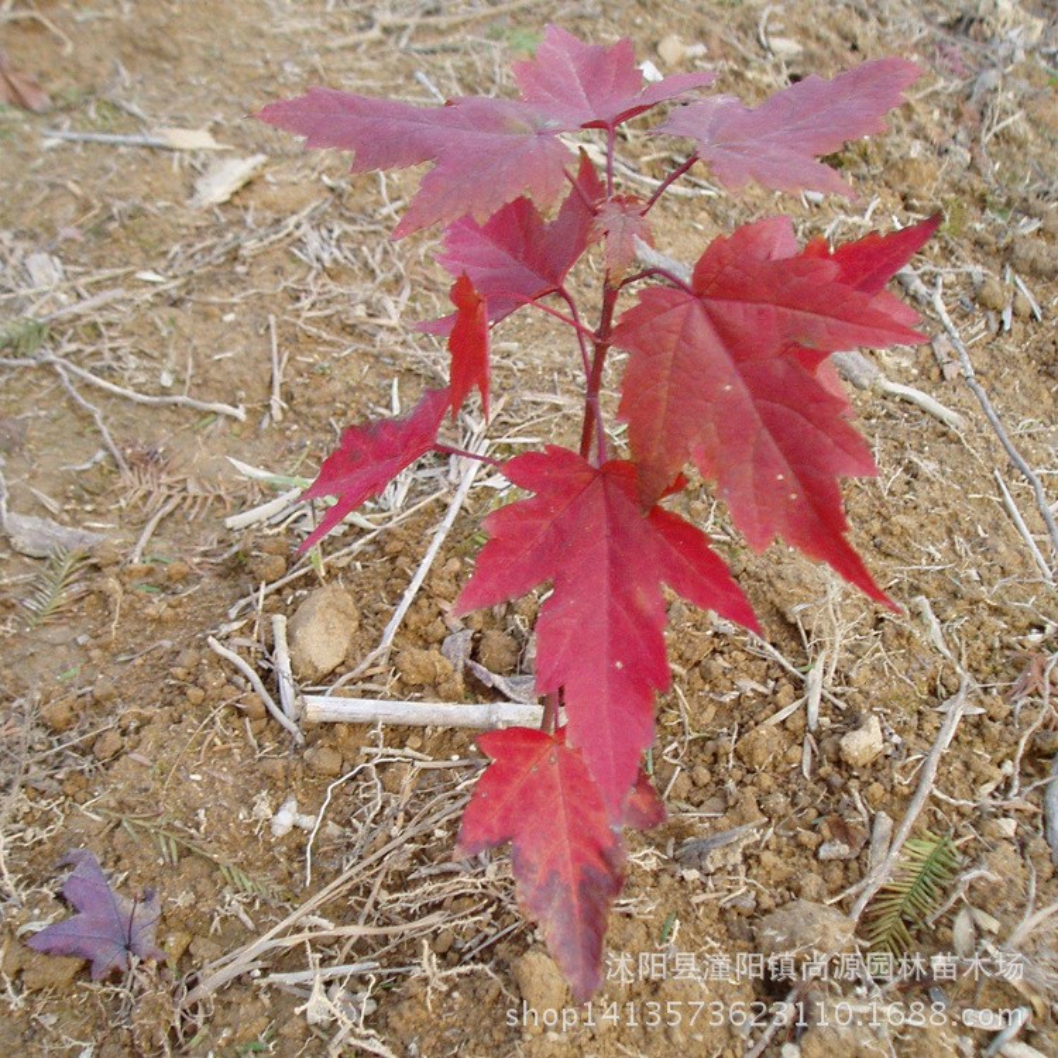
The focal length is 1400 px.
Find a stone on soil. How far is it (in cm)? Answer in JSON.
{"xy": [322, 632], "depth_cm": 44.0}
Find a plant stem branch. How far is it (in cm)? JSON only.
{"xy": [917, 800], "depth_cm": 40.0}
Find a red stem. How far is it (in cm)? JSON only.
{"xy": [597, 377], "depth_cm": 34.8}
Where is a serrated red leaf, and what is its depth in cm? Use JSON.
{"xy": [758, 382], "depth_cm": 30.4}
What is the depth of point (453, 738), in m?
0.43
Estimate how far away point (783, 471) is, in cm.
30.0
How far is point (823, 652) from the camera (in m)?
0.43
